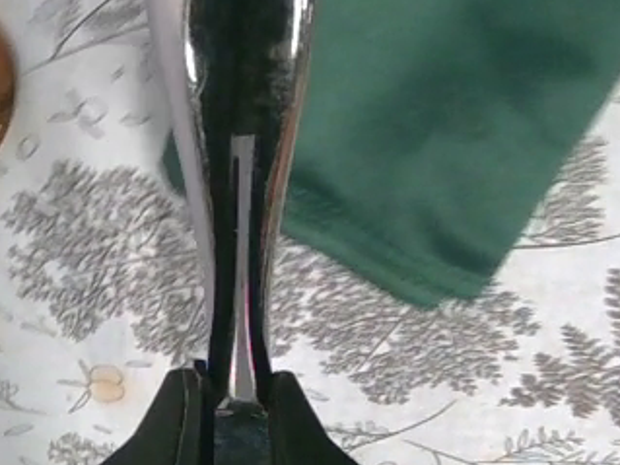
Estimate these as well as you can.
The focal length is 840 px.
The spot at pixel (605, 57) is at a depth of 16.8 cm.
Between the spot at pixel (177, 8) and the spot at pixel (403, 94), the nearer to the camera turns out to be the spot at pixel (177, 8).
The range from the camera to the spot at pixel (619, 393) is 24.6 cm.
